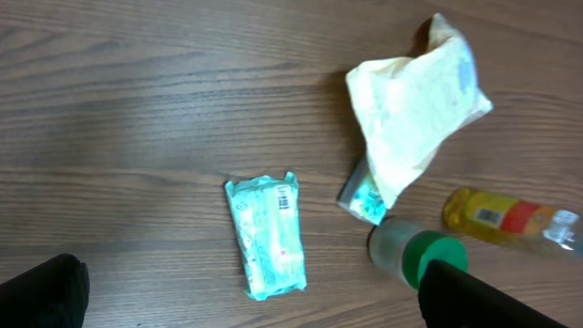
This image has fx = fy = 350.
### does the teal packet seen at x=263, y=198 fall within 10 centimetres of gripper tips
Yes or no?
No

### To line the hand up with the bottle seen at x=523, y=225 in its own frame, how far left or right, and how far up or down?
Right 29.6 centimetres / down 16.1 centimetres

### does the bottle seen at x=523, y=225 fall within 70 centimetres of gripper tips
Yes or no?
Yes

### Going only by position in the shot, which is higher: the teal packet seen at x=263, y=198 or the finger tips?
The teal packet seen at x=263, y=198

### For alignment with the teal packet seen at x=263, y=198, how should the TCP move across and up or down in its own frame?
Right 1.5 centimetres / down 12.7 centimetres

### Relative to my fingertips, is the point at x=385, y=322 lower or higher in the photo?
Lower

